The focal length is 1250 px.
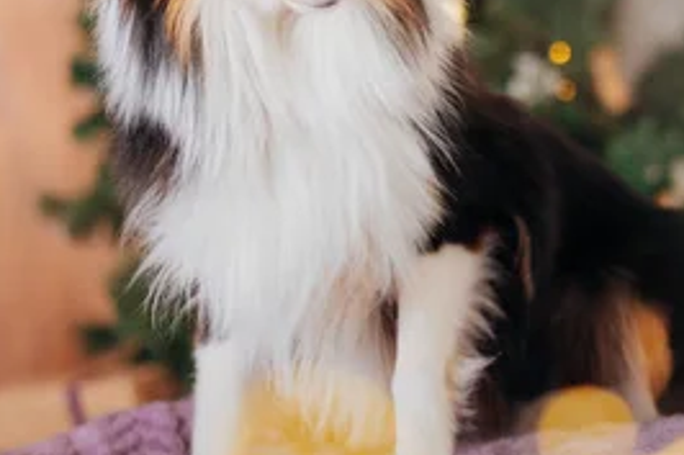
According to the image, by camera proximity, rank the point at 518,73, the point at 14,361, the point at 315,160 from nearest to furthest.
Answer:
the point at 315,160 < the point at 518,73 < the point at 14,361

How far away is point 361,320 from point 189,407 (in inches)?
19.9

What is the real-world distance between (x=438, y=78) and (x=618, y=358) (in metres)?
0.51

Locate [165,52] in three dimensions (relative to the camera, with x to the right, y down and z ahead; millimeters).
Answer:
(-217, -217, 1559)

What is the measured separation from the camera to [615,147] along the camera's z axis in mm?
2653

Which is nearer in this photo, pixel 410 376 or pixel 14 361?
pixel 410 376

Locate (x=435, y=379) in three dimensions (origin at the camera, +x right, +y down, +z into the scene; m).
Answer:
(0.12, 0.19, 1.56)

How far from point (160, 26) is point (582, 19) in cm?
147

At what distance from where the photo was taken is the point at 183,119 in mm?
1556

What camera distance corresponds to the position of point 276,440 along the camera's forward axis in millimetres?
1785

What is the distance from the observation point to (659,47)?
10.1 ft

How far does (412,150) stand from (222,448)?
1.50ft

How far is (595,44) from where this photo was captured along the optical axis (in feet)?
9.26

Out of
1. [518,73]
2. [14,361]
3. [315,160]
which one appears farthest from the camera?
[14,361]

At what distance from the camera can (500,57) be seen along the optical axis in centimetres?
272

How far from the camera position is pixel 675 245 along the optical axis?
1898 millimetres

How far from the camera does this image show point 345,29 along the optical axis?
5.05 ft

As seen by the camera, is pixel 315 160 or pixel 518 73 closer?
pixel 315 160

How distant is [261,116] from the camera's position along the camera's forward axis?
1541mm

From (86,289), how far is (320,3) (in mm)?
2635

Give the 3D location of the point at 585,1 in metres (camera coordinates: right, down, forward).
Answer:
(0.55, -0.52, 2.79)

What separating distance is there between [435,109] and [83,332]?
2006 mm

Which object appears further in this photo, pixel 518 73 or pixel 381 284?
pixel 518 73
